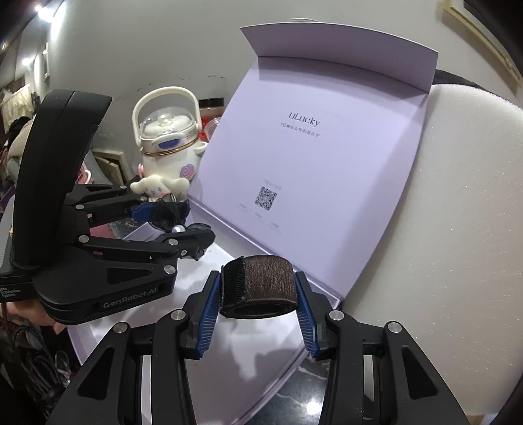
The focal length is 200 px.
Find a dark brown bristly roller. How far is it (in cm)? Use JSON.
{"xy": [258, 286], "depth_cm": 9.1}
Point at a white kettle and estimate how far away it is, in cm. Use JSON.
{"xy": [166, 138], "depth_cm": 19.6}
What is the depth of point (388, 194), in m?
0.140
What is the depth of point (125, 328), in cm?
6.0
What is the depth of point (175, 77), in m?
0.405
